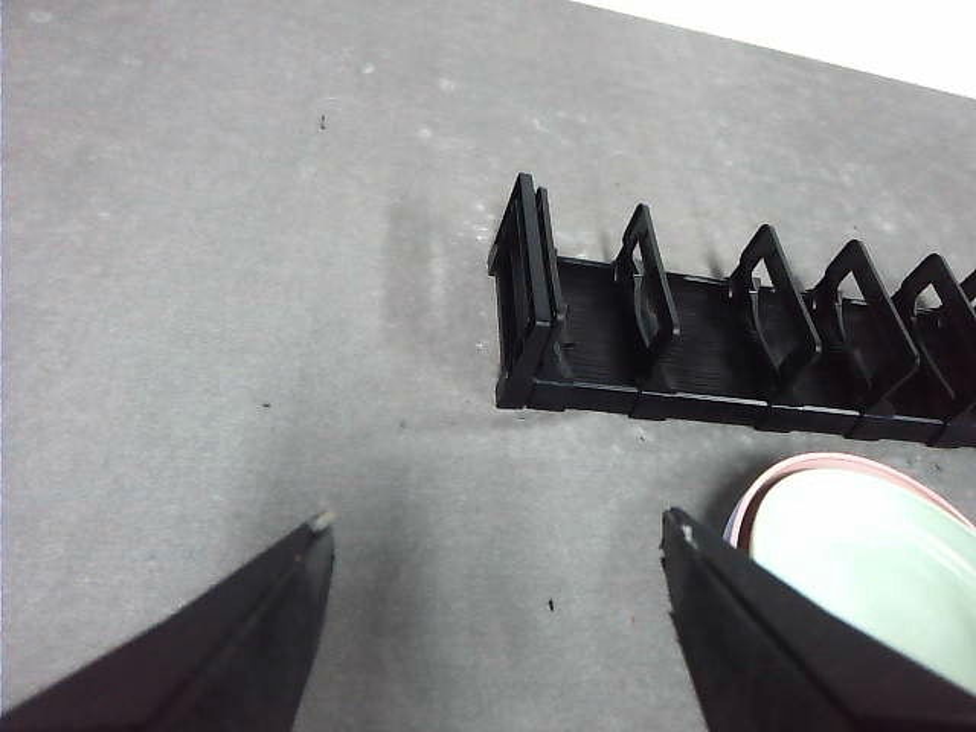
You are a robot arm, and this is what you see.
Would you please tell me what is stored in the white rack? The rack is actually black, and it looks empty.
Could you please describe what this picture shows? A gripper's two dark fingers reach over a grey surface with an empty black slotted rack and a stack of round pale green and pink dishes on the right.
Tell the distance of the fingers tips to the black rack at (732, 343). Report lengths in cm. Close to 37.9 cm.
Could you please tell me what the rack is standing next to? The rack is next to some stacked round dishes.
